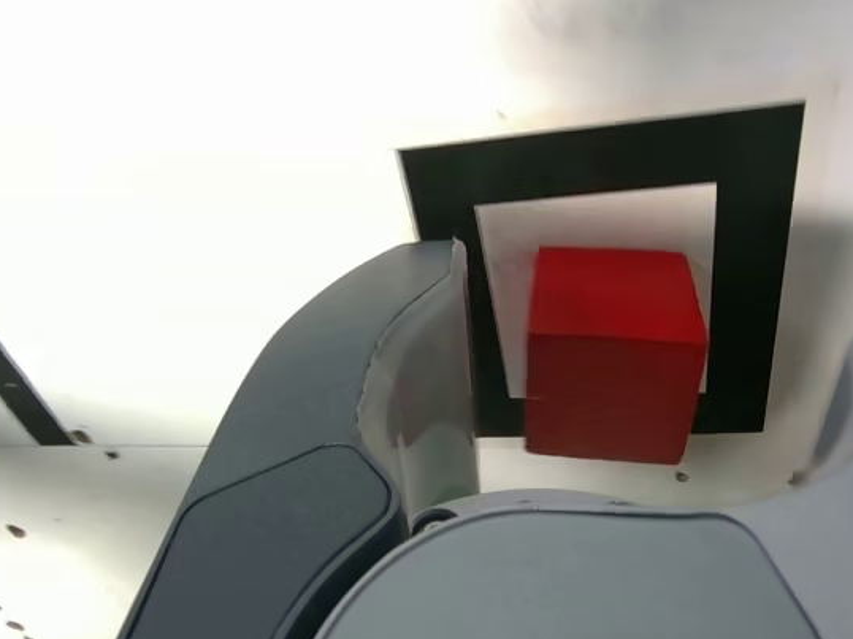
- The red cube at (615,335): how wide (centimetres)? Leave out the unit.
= 3.9
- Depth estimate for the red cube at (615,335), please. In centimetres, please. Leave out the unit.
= 13.8
